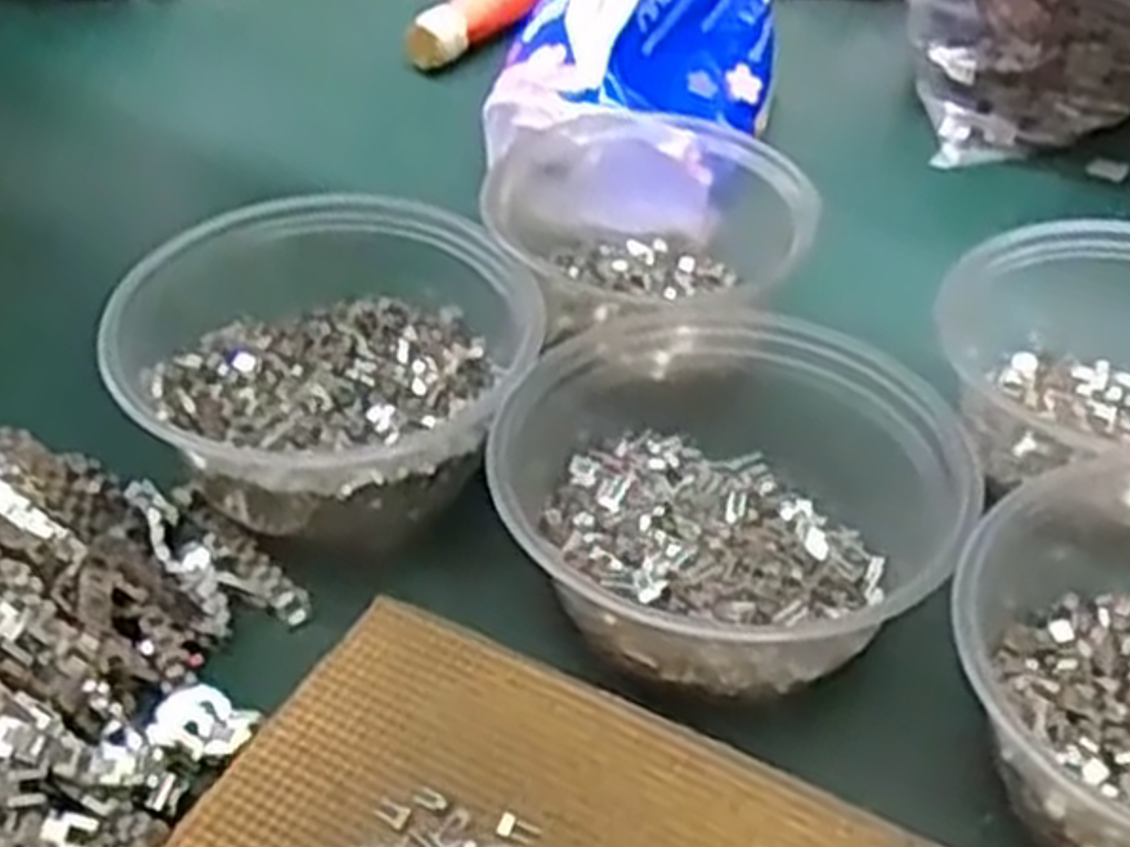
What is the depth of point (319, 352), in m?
0.462
